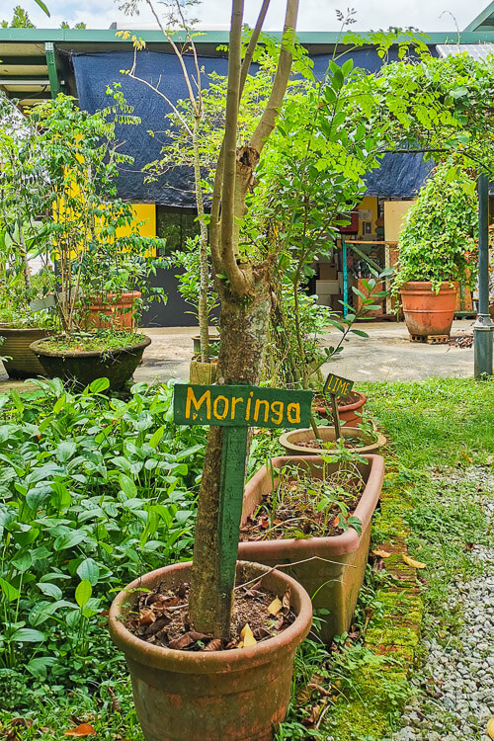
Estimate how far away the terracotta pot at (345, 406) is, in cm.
409.0
